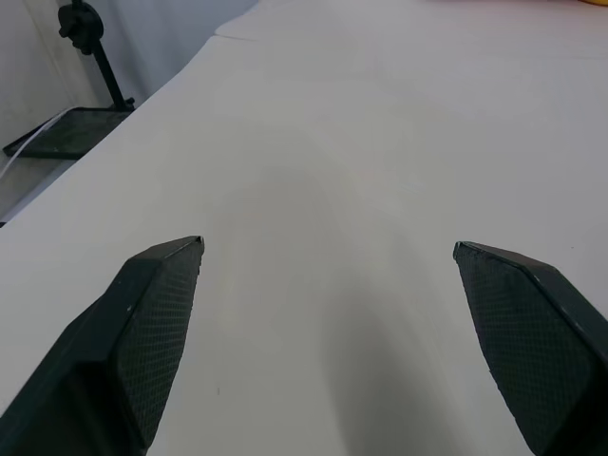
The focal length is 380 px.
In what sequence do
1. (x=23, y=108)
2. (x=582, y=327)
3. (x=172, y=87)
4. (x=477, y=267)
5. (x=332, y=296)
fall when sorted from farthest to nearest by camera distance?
(x=23, y=108)
(x=172, y=87)
(x=332, y=296)
(x=477, y=267)
(x=582, y=327)

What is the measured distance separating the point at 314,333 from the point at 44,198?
0.585ft

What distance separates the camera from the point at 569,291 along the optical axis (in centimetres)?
6.7

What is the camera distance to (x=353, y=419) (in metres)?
0.114

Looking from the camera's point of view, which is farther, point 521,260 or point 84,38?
point 84,38

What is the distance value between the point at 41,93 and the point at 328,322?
1.042m

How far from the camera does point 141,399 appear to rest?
64 mm

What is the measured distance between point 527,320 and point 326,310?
0.264 ft

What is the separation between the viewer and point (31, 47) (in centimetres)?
84.3

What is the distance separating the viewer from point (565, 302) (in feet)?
0.211

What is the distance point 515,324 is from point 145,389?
0.072 metres

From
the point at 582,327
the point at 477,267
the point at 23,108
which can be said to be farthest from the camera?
the point at 23,108

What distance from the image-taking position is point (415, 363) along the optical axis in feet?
0.410

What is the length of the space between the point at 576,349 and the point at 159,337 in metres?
0.073

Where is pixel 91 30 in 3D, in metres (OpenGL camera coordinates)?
(-0.497, 0.464, -0.855)

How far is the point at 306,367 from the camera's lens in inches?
4.97

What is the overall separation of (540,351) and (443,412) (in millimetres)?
57

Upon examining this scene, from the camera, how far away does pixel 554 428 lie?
6.3cm

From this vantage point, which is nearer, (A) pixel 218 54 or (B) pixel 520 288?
(B) pixel 520 288

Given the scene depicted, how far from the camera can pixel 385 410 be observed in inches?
4.53

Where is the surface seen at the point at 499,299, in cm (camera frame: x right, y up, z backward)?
(4.2, -1.5, -7.9)

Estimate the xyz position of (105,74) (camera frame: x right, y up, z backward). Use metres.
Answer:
(-0.496, 0.388, -0.917)

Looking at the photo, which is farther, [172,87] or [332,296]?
[172,87]
